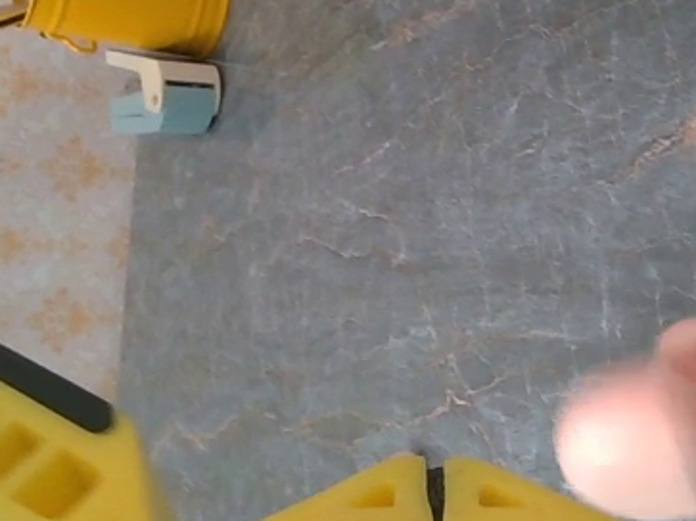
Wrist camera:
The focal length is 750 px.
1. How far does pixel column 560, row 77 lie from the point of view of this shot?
10.0 in
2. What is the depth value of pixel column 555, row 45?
10.1 in
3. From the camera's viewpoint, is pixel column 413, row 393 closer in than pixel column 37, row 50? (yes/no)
yes
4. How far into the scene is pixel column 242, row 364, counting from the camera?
18.8 in
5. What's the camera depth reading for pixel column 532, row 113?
10.5 in
